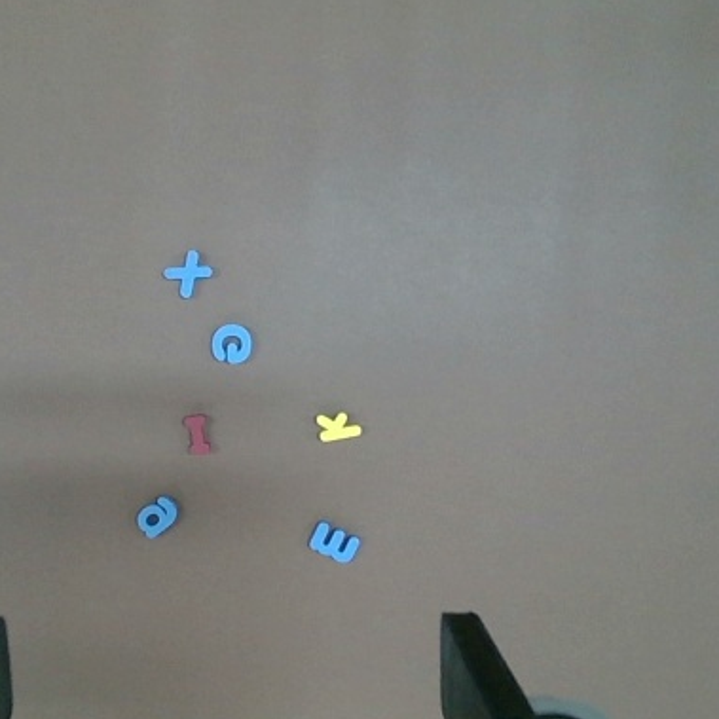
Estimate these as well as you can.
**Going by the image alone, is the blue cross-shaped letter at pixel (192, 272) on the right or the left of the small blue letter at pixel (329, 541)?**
left

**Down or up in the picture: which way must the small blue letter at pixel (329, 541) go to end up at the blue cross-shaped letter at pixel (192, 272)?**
up

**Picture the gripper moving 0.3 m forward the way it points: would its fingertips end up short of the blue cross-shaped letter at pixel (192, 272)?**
yes

